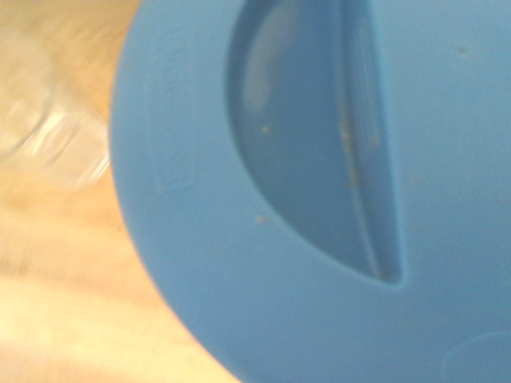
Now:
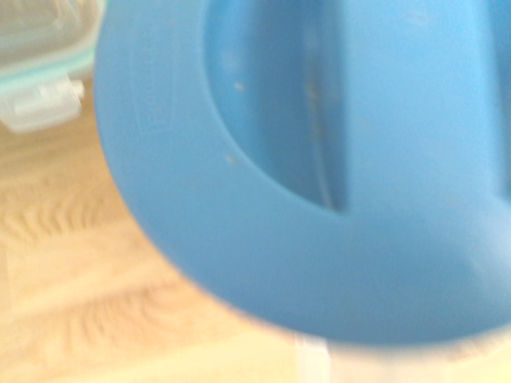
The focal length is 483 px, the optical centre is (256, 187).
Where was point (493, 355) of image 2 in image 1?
out of view
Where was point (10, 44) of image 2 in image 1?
out of view
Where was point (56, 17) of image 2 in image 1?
out of view
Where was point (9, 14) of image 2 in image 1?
out of view
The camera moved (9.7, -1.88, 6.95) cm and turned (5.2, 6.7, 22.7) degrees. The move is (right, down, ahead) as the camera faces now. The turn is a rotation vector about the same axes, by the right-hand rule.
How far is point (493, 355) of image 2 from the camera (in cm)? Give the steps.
Match in image 1: out of view, so can't triangulate
Estimated depth ~ 32.1 cm
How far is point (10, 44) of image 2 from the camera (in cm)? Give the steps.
Match in image 1: out of view, so can't triangulate
Estimated depth ~ 30.5 cm
